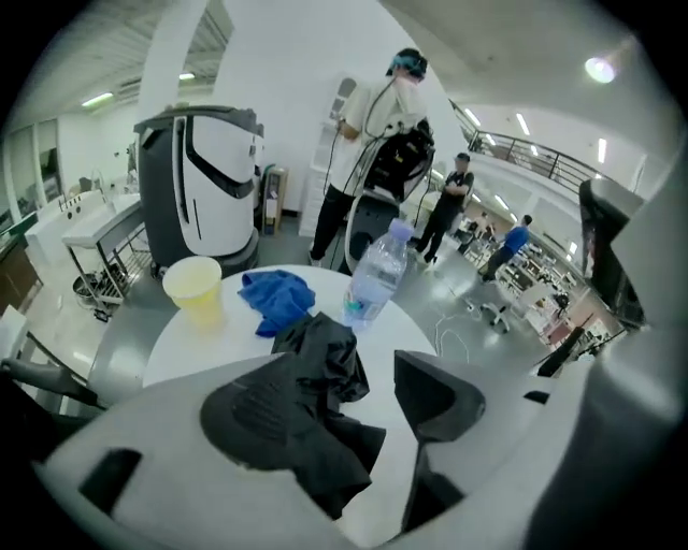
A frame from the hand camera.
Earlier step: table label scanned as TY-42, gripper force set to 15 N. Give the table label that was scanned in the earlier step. TY-42
distance from camera to the white machine seen at [203, 182]? Write numbers in words. Sixty-one centimetres
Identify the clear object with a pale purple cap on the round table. It is a plastic bottle.
Let me know the depth of point [215, 156]. Write numbers in words. Fifty-seven centimetres
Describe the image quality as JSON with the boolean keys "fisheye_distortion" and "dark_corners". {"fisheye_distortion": true, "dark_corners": true}
Which is farther away in this picture, point [434, 277] or point [326, 144]? Point [434, 277]
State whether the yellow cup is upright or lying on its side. Upright
